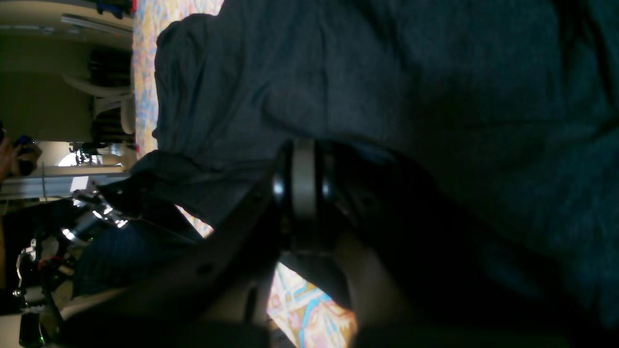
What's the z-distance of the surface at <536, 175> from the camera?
about 9.2 centimetres

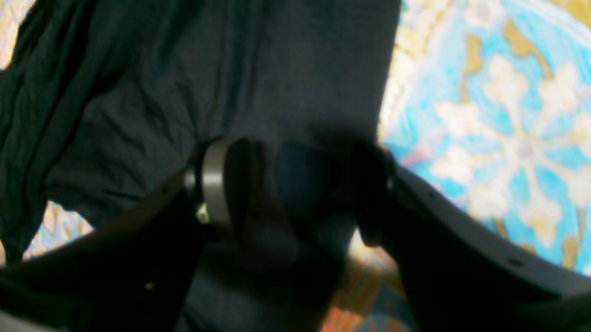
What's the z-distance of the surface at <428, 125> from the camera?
about 10.0 centimetres

